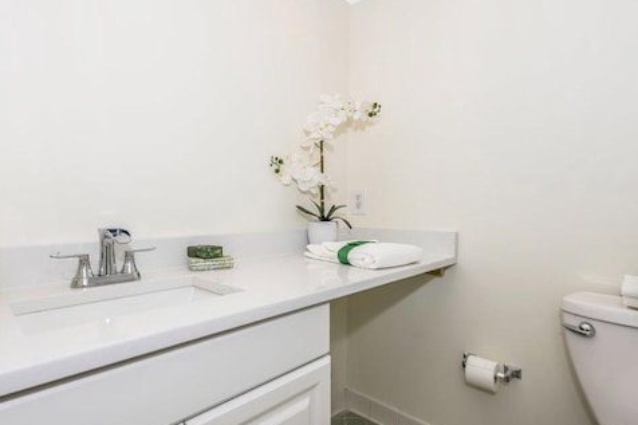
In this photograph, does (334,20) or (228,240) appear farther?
(334,20)

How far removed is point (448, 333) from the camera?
1.47m

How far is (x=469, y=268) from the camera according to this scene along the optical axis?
1.41 m

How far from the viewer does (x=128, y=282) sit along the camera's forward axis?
960 millimetres

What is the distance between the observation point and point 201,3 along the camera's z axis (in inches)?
48.5

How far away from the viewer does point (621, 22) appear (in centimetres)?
108

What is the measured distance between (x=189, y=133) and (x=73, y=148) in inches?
13.3

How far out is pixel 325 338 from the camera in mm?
914

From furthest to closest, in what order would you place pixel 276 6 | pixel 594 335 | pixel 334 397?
pixel 334 397
pixel 276 6
pixel 594 335

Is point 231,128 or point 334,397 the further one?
point 334,397

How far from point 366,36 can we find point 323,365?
1452mm

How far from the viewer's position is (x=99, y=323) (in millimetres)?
625

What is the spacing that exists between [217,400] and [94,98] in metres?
0.84

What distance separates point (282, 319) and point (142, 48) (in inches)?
34.8

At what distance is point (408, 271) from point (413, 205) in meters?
0.48

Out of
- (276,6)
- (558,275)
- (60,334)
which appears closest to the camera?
(60,334)

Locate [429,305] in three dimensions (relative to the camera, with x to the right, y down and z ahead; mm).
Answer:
(449, 375, 1532)

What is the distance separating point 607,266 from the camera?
112cm

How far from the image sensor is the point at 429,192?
1513 mm

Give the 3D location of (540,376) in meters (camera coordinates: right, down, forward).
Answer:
(0.73, 0.54, 1.25)

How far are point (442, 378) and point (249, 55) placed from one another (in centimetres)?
144

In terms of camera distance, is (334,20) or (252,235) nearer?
(252,235)

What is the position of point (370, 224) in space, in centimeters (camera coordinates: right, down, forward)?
(23, 5, 171)
